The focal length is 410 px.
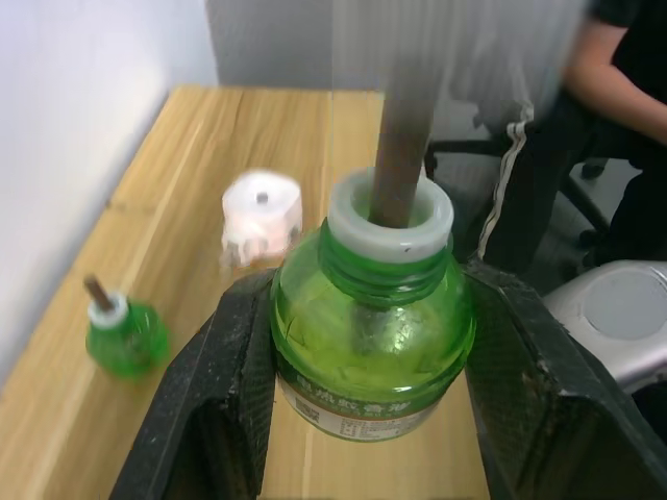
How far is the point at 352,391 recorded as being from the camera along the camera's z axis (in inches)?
2.84

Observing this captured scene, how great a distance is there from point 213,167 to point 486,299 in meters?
0.363

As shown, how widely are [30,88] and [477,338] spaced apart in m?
0.340

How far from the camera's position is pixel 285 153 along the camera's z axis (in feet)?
1.364

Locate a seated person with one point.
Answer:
[624,64]

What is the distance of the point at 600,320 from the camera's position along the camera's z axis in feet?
1.055

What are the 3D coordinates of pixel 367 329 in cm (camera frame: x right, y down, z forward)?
(0.6, 1.4, 7.2)

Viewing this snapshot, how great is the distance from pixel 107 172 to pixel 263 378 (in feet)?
1.236

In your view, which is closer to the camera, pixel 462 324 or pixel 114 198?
pixel 462 324

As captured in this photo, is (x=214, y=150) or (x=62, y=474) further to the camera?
(x=214, y=150)

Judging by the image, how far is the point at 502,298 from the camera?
0.073 m

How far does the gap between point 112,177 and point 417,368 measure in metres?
0.395

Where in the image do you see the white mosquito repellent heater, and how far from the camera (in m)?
(261, 213), 0.309 m

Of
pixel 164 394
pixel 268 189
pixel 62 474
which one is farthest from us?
pixel 268 189

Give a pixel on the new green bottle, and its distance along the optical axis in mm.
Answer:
(366, 353), 72 mm

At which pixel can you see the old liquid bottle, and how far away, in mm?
[124, 335], 248 mm

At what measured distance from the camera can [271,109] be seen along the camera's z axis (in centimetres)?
47.2

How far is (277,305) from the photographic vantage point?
3.14 inches

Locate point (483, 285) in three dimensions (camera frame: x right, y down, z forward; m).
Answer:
(0.029, 0.007, 0.078)

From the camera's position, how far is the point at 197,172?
0.393m

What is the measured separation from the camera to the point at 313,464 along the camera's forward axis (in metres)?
0.222
